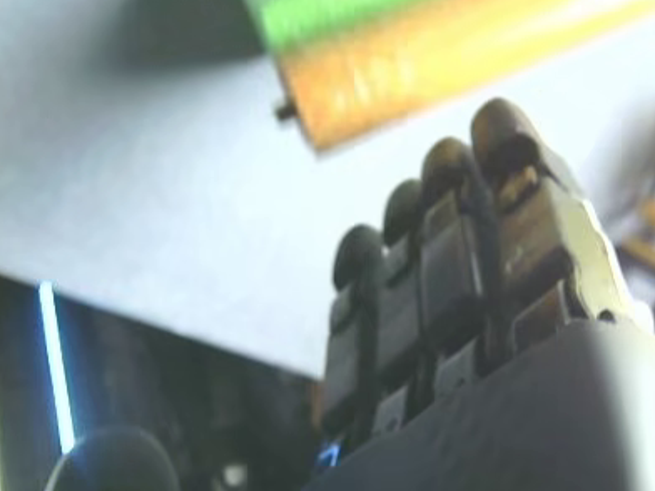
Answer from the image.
[INFO] camera-to-pixel (86, 271) distance: 29.9cm
[INFO] estimated depth of pixel (416, 49): 16.6cm
[INFO] pixel (45, 29) z-depth: 21.6cm
[INFO] pixel (84, 29) depth beyond pixel (291, 54): 5.2cm
[INFO] camera range to pixel (129, 258): 30.4cm
[INFO] real distance pixel (129, 258) to pixel (86, 271): 2.2cm
[INFO] point-to-point distance pixel (45, 29)–pixel (291, 54): 10.1cm
[INFO] pixel (101, 22) depth estimate: 22.0cm
